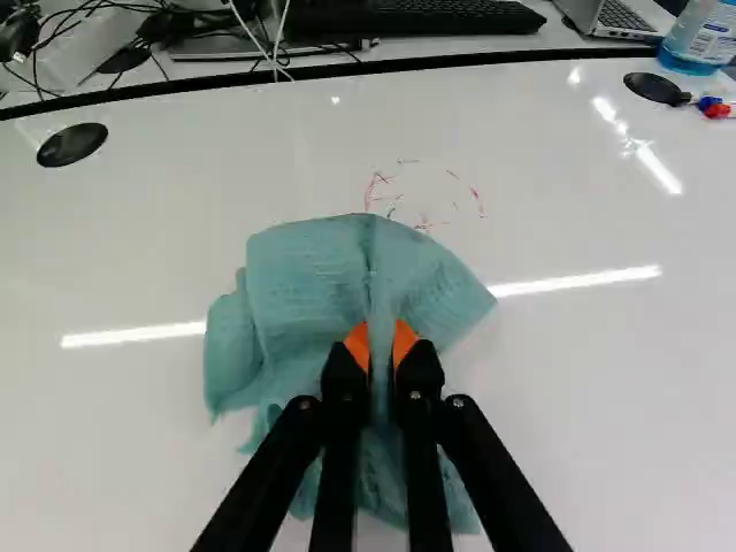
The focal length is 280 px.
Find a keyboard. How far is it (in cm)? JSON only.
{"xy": [336, 20], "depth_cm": 42.7}
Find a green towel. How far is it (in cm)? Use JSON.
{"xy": [326, 275], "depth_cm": 19.1}
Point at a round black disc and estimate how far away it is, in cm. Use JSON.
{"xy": [75, 143], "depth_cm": 33.1}
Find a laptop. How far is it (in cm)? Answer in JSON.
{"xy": [633, 20], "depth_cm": 46.5}
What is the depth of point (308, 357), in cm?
17.9
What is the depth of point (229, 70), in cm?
41.0
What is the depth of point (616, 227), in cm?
27.1
